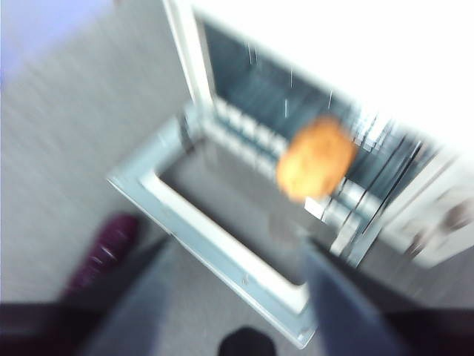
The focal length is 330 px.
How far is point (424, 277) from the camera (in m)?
0.398
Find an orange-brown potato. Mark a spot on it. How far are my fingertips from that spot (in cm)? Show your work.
Where the fingertips would meet: pixel (242, 241), depth: about 13.4 cm
Orange-brown potato: pixel (320, 155), depth: about 32.6 cm
Ahead = object depth - fingertip depth = 32.6 - 13.4 = 19.2 cm
Right of the fingertips: about 7.5 cm
Down from the fingertips: about -4.7 cm
Straight-line distance = sqrt(ahead^2 + right^2 + down^2) = sqrt(19.2^2 + 7.5^2 + (-4.7)^2) = 21.1 cm
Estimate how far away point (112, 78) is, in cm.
55.8
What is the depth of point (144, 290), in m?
0.092
